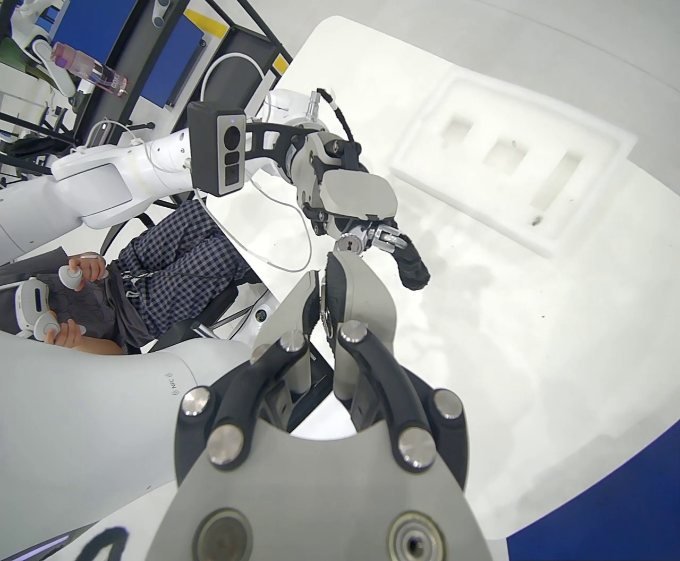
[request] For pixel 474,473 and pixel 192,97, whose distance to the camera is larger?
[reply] Pixel 192,97.
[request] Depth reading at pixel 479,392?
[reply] 16.4 in.
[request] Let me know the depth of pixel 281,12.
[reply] 57.6 in.
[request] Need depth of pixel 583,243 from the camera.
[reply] 14.3 in.
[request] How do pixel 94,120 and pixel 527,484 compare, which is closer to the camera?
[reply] Pixel 527,484.
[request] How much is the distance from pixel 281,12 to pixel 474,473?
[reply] 89.6 in.
